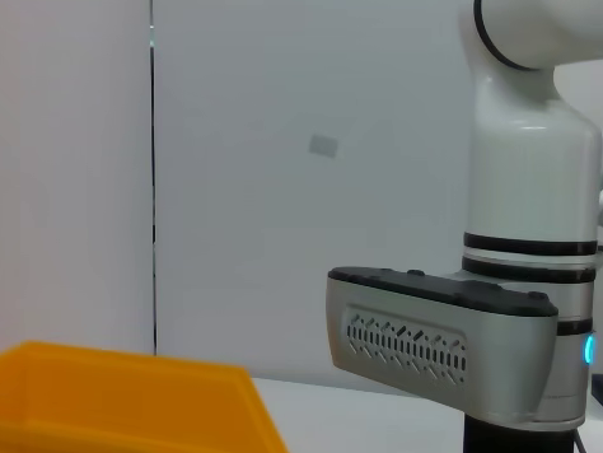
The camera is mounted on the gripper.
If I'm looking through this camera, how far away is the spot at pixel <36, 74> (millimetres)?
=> Approximately 664 mm.
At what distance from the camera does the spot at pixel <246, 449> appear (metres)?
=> I'd say 0.542 m.
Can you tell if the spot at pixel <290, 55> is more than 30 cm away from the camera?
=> yes
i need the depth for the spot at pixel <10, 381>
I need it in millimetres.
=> It's about 567 mm away.
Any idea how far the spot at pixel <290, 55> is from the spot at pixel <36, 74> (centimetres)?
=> The distance is about 28.2 cm.
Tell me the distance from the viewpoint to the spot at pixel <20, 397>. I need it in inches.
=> Around 22.7 in.
